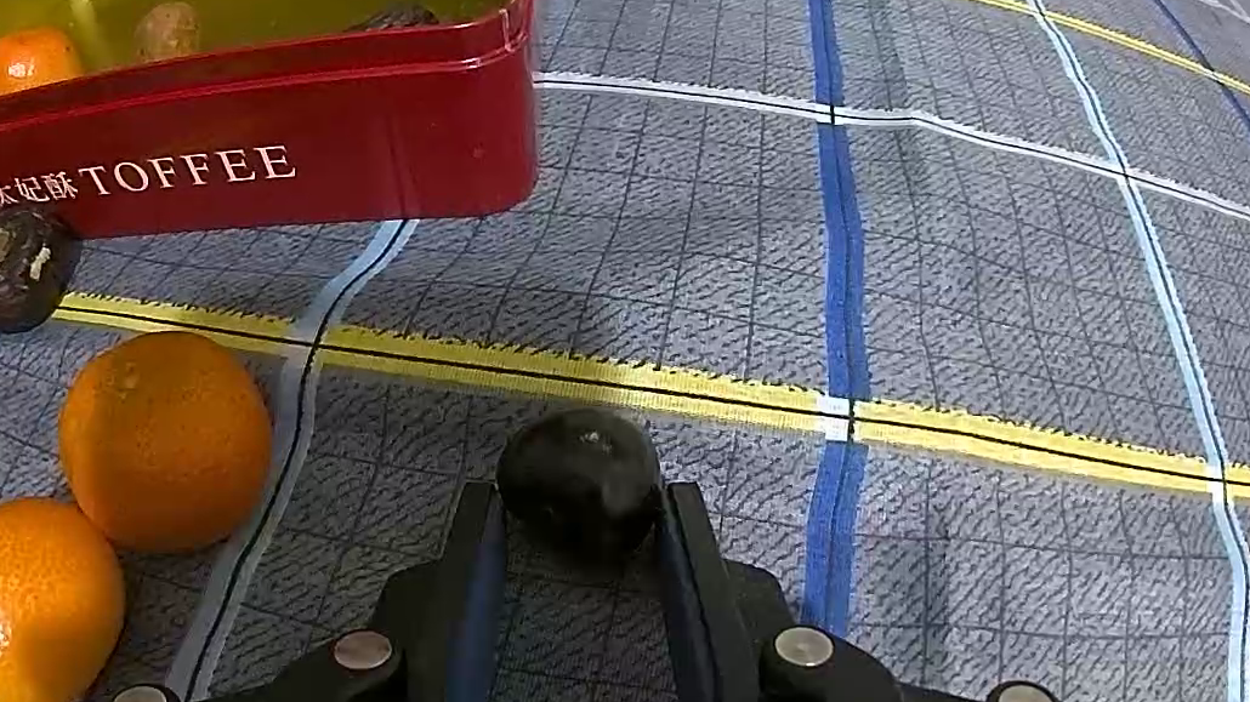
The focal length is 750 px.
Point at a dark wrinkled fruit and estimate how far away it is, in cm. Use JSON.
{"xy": [579, 481], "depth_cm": 11.4}
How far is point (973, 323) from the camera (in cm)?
15.6
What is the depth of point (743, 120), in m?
0.201
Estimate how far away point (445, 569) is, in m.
0.094
